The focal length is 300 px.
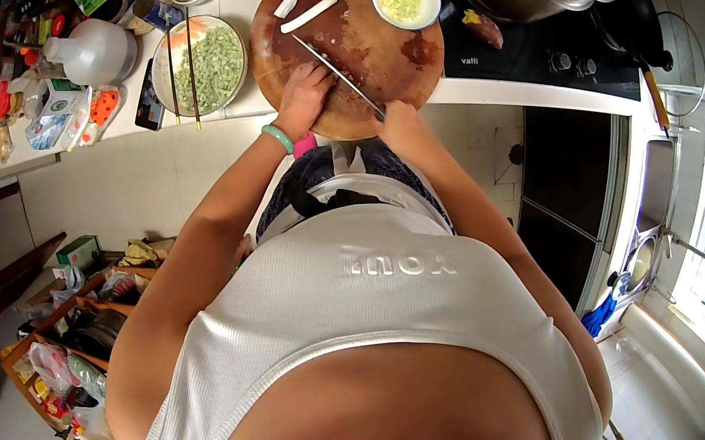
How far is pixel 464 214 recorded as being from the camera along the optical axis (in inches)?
15.36

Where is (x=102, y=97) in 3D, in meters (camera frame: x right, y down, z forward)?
(-0.554, -0.259, 0.456)

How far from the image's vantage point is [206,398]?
0.140 m

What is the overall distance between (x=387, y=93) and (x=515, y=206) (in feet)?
4.669

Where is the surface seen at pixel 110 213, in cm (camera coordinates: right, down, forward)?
(-139.3, 0.1, 133.5)

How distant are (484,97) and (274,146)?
0.463m

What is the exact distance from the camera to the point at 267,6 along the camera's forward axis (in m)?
0.444

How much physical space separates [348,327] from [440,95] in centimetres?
53.3

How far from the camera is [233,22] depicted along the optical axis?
513mm

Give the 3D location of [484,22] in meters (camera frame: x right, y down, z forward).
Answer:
(0.277, -0.384, 0.465)

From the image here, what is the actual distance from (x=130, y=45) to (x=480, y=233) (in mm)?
759

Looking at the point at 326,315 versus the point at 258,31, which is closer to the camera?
the point at 326,315

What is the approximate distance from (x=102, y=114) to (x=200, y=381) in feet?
2.258

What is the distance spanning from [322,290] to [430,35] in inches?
20.25

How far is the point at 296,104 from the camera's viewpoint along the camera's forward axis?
1.484ft

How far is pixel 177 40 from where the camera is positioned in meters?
0.450

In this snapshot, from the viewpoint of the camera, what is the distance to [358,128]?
0.527m

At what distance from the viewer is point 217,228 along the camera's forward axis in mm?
347

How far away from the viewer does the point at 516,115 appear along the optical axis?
1.419 m
